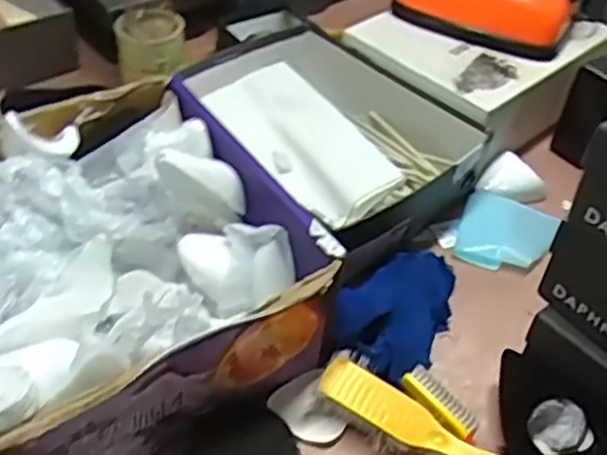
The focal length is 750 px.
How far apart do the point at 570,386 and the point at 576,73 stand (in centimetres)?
41.5

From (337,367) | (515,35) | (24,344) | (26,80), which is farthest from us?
(26,80)

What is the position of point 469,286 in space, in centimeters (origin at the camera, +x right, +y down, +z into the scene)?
(17.4, 6.2, 78.1)

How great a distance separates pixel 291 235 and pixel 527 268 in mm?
290

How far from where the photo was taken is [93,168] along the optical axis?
748mm

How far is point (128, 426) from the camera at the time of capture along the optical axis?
0.57 metres

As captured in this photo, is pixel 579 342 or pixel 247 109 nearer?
pixel 579 342

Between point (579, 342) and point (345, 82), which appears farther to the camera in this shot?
point (345, 82)

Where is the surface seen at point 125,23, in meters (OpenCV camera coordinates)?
(-0.217, -0.249, 0.928)

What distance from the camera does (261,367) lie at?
2.078 feet

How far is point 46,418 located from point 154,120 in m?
0.33

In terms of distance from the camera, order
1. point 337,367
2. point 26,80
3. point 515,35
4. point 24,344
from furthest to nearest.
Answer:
point 26,80 > point 515,35 > point 337,367 > point 24,344

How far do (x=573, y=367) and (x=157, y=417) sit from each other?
343 millimetres

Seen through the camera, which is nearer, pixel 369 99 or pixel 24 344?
pixel 24 344

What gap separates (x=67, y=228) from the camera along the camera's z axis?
2.122ft

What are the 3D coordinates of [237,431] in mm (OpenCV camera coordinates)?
(-55, 169, 624)

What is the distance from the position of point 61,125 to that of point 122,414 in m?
0.31

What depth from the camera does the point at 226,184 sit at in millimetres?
669

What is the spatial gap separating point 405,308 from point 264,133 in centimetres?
28.8

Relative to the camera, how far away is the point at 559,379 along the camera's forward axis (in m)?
0.63

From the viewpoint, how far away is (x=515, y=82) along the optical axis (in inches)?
33.48

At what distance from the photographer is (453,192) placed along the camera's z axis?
81.3 cm

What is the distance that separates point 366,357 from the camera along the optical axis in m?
0.67
